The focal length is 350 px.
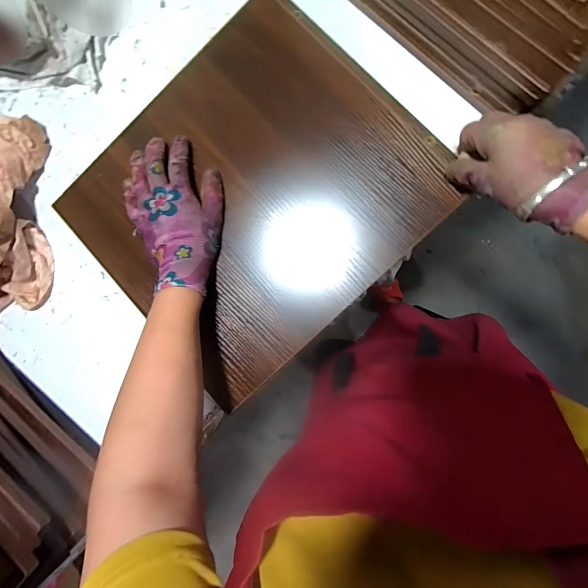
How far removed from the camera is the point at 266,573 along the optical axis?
206mm

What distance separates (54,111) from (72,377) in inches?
14.45

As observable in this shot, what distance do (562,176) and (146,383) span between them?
383mm

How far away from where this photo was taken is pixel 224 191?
420 mm

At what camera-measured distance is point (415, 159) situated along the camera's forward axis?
391 millimetres

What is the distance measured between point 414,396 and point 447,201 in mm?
224

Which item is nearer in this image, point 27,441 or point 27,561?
point 27,561

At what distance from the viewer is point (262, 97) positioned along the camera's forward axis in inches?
16.31

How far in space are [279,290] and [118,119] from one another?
0.324 meters

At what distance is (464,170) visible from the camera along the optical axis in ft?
1.108

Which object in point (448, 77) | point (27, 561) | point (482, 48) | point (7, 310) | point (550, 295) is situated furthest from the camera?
point (550, 295)

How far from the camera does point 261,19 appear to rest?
0.413 m

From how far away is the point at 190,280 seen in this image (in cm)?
37.2

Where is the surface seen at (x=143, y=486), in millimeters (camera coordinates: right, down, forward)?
(-110, 141, 270)

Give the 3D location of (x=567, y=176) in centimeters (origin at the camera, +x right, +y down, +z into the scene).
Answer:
(21.5, -9.3, 26.8)

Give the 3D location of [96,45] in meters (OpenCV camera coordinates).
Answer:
(-0.263, -0.334, 0.457)

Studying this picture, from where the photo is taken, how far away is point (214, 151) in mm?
422

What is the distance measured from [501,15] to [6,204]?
57.6 cm

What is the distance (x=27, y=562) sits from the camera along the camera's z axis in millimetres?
308

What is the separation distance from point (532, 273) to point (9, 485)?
146.1 cm

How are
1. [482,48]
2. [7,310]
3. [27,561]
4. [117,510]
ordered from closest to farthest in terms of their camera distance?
[117,510], [27,561], [482,48], [7,310]

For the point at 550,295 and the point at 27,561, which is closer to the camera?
the point at 27,561

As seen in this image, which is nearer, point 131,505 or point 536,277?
point 131,505
